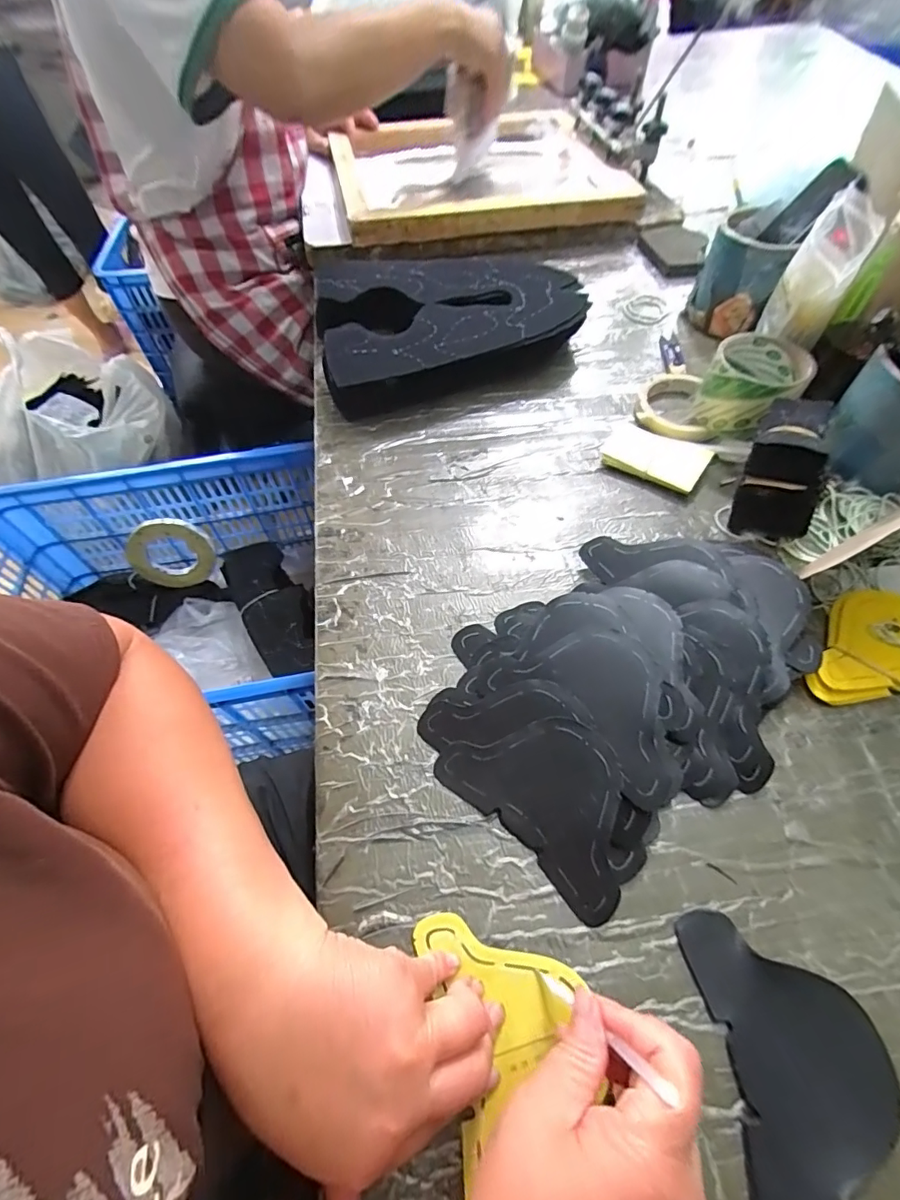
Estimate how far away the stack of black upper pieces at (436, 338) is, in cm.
60.4
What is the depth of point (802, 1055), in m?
0.253
